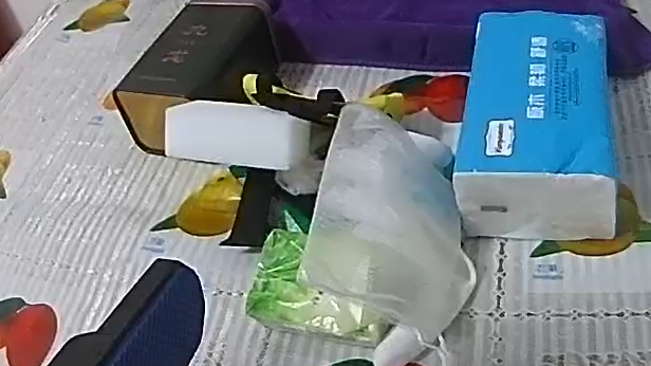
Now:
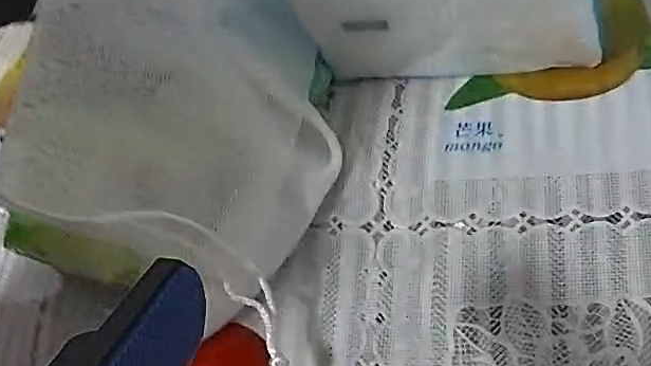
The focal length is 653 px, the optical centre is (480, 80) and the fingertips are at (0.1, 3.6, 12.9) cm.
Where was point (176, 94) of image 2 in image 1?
[393, 237]
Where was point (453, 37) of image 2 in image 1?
[537, 219]
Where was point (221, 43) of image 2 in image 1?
[416, 212]
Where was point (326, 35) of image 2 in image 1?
[469, 212]
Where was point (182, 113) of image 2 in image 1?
[395, 248]
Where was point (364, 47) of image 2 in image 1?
[489, 220]
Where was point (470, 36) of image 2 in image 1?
[547, 219]
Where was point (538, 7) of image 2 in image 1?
[586, 207]
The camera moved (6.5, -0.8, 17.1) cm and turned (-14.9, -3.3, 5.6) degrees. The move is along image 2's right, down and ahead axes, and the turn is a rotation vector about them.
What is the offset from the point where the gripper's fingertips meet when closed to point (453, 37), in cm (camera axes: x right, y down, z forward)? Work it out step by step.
Same point in image 1: (537, 219)
Lens distortion: small
With the camera's turn undone = (537, 219) rotated by (14.9, 3.3, -5.6) degrees = (579, 40)
Parallax in x = 579 − 453 = 126 px
Pixels from centre = 579 − 480 = 99 px
Depth = (focal length × move right − pixels from centre × move ahead) / parallax = (653 × 6.5 − 99 × 17.1) / 126 = (4244.5 − 1692.9) / 126 = 2551.6 / 126 = 20.3 cm
Right of the camera = (x − centre x) × depth / focal length = (453 − 480) × 20.3 / 653 = -0.8 cm
Down from the camera = (y − centre y) × depth / focal length = (37 − 80) × 20.3 / 653 = -1.3 cm
Offset = (right, down, depth) − fingertips = (-0.8, -1.3, 20.3) − (0.1, 3.6, 12.9) = (-0.9, -4.9, 7.4) cm
Would the fingertips close on that exact spot? no
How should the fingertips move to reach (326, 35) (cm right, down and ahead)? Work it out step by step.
Same point in image 1: (469, 212)
Lens distortion: small
With the camera's turn undone = (469, 212) rotated by (14.9, 3.3, -5.6) degrees = (511, 39)
Parallax in x = 511 − 326 = 185 px
Pixels from centre = 511 − 480 = 31 px
Depth = (focal length × move right − pixels from centre × move ahead) / parallax = (653 × 6.5 − 31 × 17.1) / 185 = (4244.5 − 530.1) / 185 = 3714.4 / 185 = 20.1 cm
Right of the camera ≈ -4.9 cm
Down from the camera ≈ -1.4 cm
Offset = (right, down, depth) − fingertips = (-4.9, -1.4, 20.1) − (0.1, 3.6, 12.9) = (-5.0, -5.0, 7.2) cm
Would the fingertips close on that exact spot? no
